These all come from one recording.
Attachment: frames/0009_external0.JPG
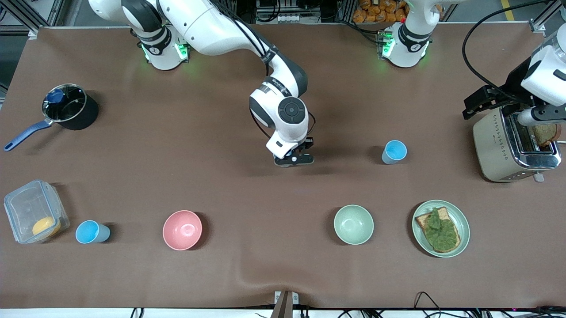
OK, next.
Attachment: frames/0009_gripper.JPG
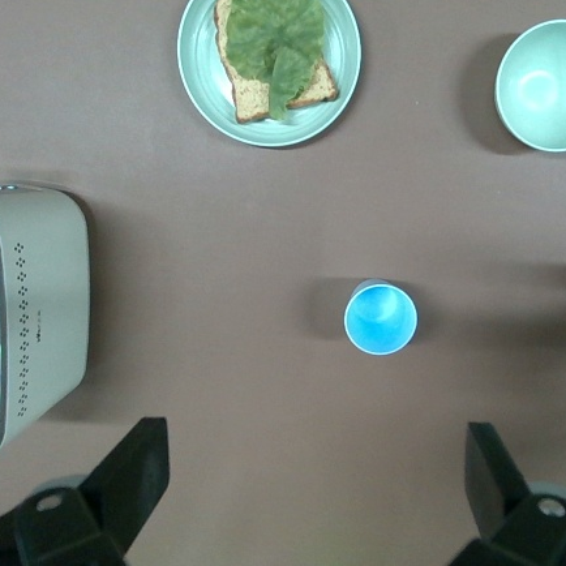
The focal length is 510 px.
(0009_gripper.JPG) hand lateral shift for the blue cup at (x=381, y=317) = right: 4.7 centimeters
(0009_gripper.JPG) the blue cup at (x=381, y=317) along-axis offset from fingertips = 44.0 centimeters
